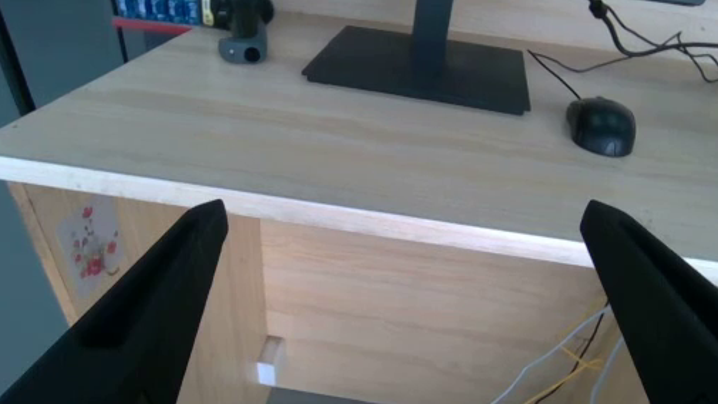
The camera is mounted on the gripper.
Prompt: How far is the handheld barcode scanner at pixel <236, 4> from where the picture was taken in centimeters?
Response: 49.0

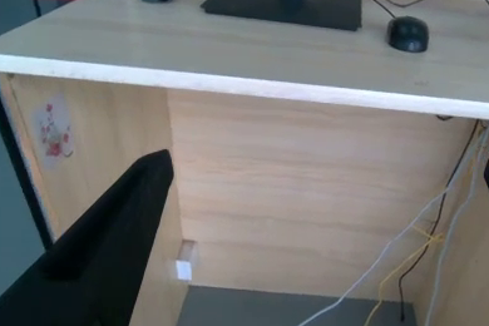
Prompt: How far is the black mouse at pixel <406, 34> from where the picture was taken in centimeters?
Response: 47.5

